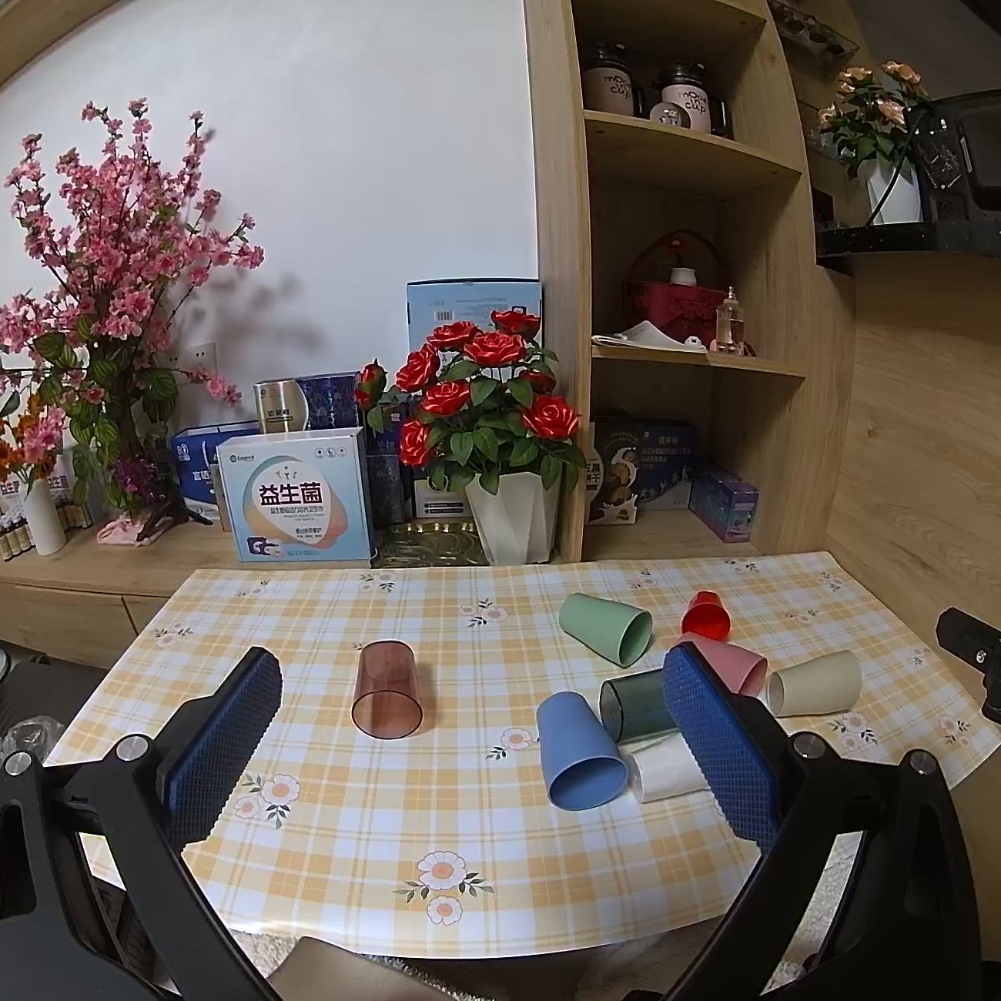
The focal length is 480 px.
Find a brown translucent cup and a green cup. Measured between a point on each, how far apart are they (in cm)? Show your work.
Brown translucent cup: pixel (388, 697), depth ≈ 41.9 cm
Green cup: pixel (615, 631), depth ≈ 51.1 cm
Gap across the image ≈ 24.6 cm
Depth gap = 51.1 − 41.9 = 9.2 cm
Total distance = √(gap across the image² + depth gap²) = √(24.6² + 9.2²) = 26.3 cm
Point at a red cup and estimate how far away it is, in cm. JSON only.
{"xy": [704, 617], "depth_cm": 56.4}
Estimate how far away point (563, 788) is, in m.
0.360
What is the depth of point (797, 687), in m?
0.393
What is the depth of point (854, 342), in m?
0.611
